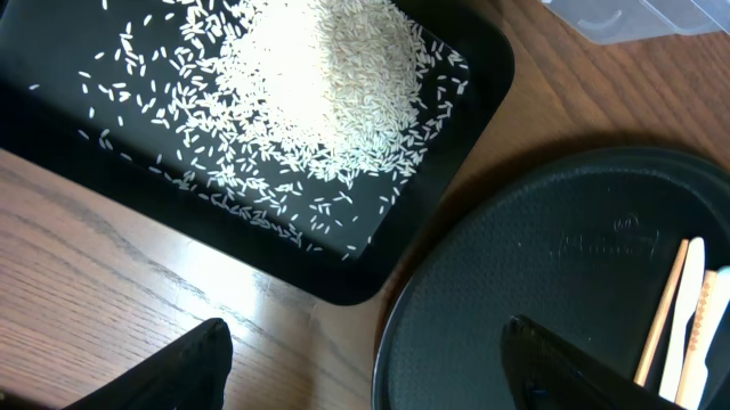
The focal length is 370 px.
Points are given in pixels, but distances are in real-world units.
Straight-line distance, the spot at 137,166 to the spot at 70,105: 0.05 metres.
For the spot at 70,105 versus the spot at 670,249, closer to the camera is the spot at 70,105.
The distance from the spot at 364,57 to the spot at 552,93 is 0.14 metres.
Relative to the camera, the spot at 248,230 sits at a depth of 0.25 metres.
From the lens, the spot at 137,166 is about 0.23 metres away.
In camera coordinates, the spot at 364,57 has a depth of 0.23 metres.
